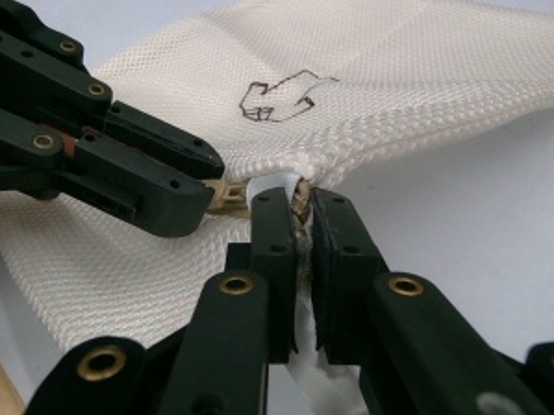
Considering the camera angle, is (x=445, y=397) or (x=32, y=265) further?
(x=32, y=265)

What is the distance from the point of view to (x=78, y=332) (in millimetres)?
140

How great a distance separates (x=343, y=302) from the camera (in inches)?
3.05

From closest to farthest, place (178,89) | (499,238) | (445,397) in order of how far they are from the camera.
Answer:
(445,397) < (499,238) < (178,89)

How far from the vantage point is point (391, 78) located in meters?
0.28

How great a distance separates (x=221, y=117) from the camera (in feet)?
0.88

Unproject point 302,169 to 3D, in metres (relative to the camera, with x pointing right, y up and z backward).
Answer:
(0.008, 0.012, -0.123)

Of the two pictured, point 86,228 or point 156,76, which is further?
point 156,76

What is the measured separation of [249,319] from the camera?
62 mm

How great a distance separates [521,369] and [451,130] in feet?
0.43

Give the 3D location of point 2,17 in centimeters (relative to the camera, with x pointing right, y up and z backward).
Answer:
(-9.1, 6.3, -12.9)

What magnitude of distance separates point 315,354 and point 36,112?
11.8 centimetres

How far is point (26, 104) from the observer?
0.426 ft

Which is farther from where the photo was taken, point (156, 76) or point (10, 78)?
point (156, 76)

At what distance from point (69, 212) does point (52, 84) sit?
83 millimetres

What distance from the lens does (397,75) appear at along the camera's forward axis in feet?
0.91

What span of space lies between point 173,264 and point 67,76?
8.1 cm

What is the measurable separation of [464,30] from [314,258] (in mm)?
288

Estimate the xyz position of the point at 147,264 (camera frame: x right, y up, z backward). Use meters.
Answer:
(-0.055, -0.024, -0.169)

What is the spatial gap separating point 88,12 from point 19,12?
32.4 cm

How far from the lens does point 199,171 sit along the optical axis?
0.13 m

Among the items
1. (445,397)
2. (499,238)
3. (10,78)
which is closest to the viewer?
(445,397)

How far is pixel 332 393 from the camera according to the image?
0.272 ft
